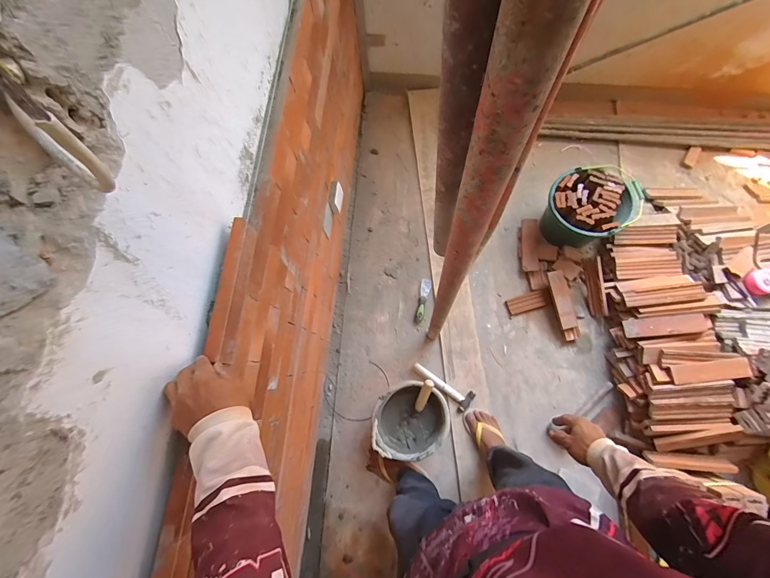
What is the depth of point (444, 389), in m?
1.278
